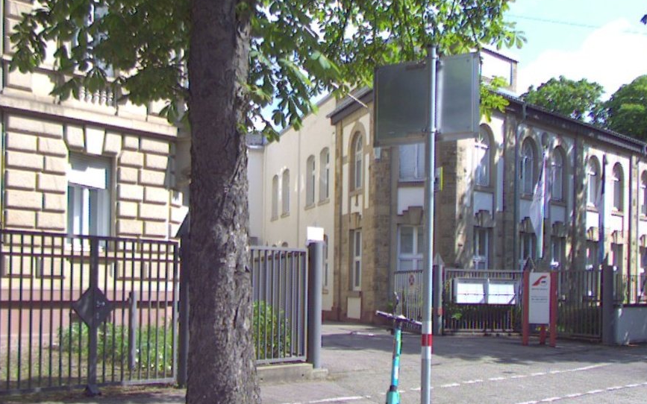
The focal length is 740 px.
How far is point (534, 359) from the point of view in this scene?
1559cm

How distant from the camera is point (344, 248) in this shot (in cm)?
2907

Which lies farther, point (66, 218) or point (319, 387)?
point (66, 218)

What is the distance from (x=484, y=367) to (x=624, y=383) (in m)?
2.30

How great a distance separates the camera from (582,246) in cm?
3187

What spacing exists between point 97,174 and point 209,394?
25.7ft

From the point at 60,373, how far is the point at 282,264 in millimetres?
3668

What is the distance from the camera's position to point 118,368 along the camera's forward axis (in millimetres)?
10986

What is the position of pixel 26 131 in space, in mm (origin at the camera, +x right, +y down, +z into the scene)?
(-5900, -1377, 14320)

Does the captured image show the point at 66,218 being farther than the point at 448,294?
No

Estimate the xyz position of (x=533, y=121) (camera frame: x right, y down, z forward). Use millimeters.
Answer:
(7577, -2784, 28975)

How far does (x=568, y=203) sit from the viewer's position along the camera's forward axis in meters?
31.4

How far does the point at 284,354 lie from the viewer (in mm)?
12401

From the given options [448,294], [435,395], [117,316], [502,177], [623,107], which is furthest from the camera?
[623,107]

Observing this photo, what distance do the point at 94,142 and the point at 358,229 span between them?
14.6m

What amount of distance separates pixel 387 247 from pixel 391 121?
18.5 metres

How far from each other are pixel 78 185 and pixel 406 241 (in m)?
13.6

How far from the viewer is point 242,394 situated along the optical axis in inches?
370

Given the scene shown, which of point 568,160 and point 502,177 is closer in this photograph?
point 502,177

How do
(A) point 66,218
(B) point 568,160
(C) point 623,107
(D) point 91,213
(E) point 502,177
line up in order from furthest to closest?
(C) point 623,107 > (B) point 568,160 > (E) point 502,177 > (D) point 91,213 > (A) point 66,218

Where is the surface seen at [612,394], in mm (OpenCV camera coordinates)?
(4230, 2769, 11379)

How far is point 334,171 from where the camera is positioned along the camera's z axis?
1195 inches

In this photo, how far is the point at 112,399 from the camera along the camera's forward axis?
8.53 meters
